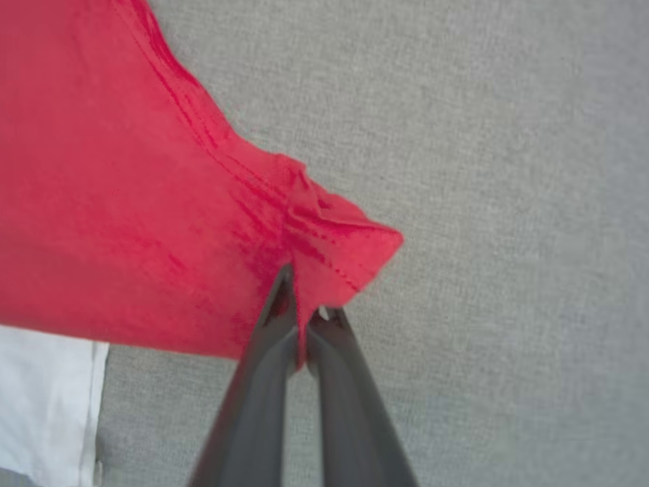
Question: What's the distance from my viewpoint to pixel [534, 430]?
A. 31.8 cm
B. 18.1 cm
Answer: B.

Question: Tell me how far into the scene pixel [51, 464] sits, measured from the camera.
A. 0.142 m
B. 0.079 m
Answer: A.

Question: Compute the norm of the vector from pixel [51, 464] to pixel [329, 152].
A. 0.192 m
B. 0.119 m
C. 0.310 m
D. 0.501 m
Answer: A.

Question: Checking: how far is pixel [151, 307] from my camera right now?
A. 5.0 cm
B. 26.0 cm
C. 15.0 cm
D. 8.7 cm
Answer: C.

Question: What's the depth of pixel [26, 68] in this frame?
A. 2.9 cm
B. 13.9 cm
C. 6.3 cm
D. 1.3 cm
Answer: B.

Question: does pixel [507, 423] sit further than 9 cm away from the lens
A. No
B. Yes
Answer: B.

